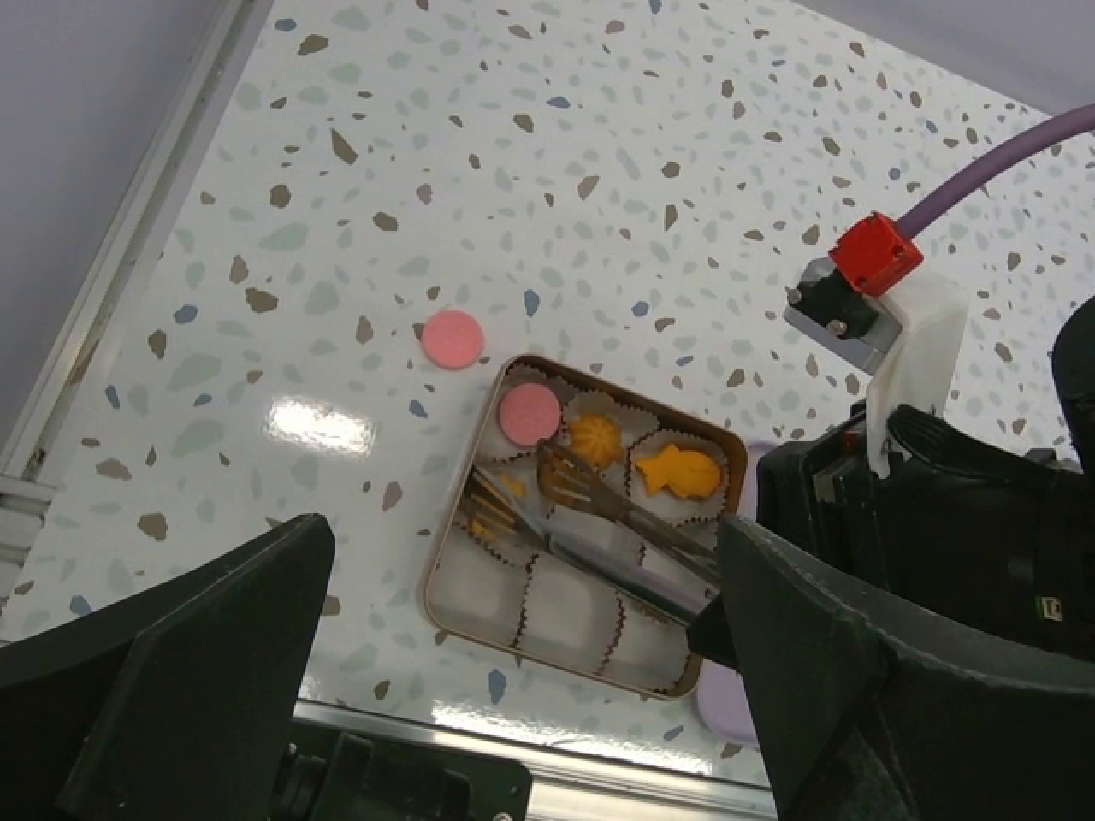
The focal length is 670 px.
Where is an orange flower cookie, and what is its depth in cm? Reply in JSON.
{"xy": [690, 474], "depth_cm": 48.8}
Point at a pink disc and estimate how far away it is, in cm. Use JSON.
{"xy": [531, 414], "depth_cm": 46.7}
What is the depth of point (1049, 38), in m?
0.663
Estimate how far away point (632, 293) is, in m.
0.534
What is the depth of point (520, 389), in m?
0.469
